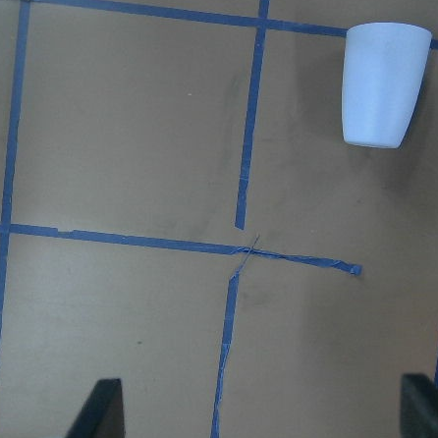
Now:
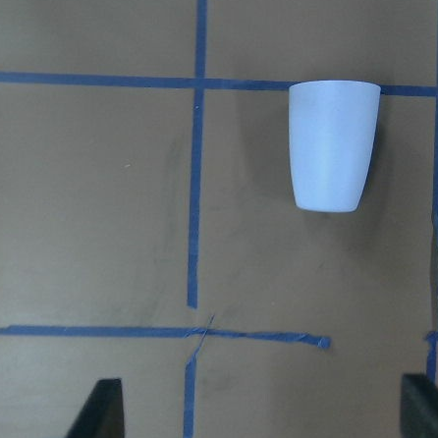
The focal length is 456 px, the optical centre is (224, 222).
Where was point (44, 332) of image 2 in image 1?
[104, 239]
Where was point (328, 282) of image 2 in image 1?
[364, 216]
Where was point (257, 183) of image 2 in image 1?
[308, 119]
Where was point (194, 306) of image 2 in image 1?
[241, 227]
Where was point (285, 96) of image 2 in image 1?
[341, 41]
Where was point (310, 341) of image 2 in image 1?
[343, 267]
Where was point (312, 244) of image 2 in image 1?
[353, 179]
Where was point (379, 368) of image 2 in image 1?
[402, 298]
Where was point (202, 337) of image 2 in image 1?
[246, 255]
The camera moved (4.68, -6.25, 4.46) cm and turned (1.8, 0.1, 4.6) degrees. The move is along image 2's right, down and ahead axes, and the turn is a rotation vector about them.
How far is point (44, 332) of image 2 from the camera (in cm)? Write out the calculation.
Same point in image 1: (104, 239)
Lens distortion: small
Without the rotation = (104, 239) rotated by (-1.8, -0.1, -4.6) degrees = (105, 263)
Shift in y = 263 - 332 = -69 px
Pixels from centre = 263 - 222 = 41 px
Depth = (focal length × move down - pixels from centre × move ahead) / shift = (456 × (-6.25) - 41 × 4.46) / (-69) = (-2850 - 182.86) / (-69) = -3032.86 / (-69) = 44.0 cm
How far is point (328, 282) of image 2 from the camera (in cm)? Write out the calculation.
Same point in image 1: (364, 216)
Lens distortion: small
Without the rotation = (364, 216) rotated by (-1.8, -0.1, -4.6) degrees = (363, 219)
Shift in y = 219 - 282 = -63 px
Pixels from centre = 219 - 222 = -3 px
Depth = (focal length × move down - pixels from centre × move ahead) / shift = (456 × (-6.25) - (-3) × 4.46) / (-63) = (-2850 - (-13.38)) / (-63) = -2836.62 / (-63) = 45.0 cm
